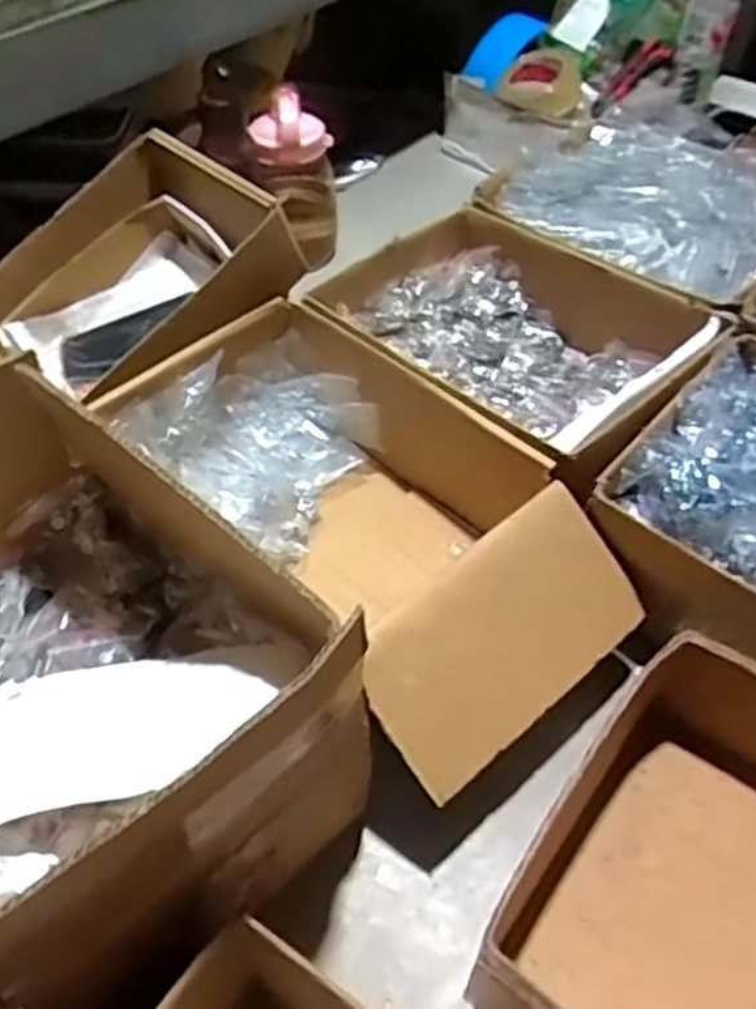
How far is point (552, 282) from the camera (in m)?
0.77
